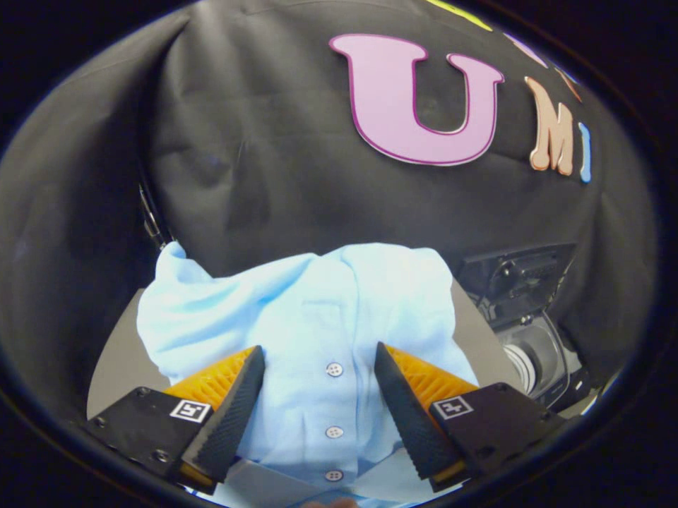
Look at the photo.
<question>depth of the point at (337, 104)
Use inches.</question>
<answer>Approximately 12.3 inches</answer>
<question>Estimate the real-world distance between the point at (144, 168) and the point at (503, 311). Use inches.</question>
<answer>Approximately 32.5 inches</answer>
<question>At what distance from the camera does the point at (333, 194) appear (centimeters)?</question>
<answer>Approximately 43.4 centimeters</answer>
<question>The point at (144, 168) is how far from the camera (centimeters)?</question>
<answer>Approximately 32.3 centimeters</answer>
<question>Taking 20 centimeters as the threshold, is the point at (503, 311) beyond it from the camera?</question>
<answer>Yep</answer>
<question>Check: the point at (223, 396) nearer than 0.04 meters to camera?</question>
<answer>Nope</answer>
